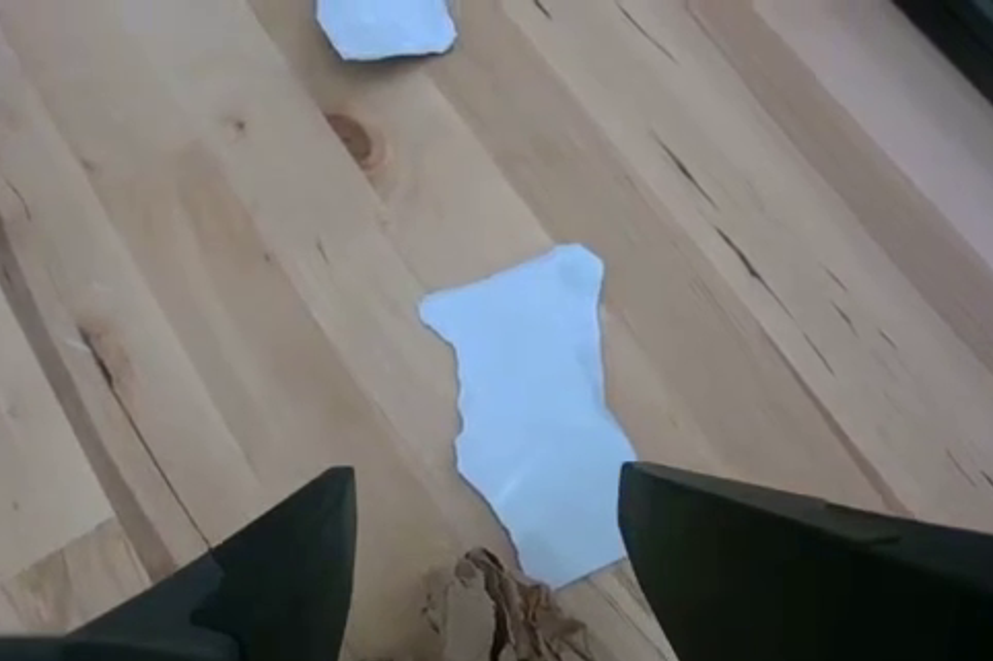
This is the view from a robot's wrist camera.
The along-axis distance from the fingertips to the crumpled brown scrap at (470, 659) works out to 6.5 cm.
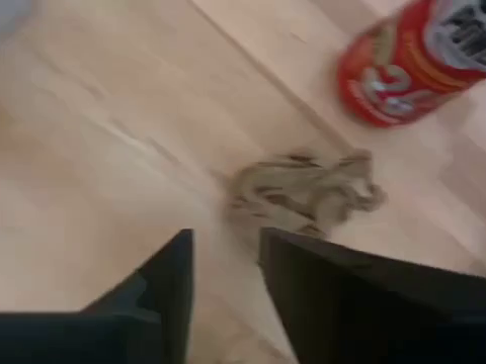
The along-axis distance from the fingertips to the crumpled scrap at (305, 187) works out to 9.3 cm.
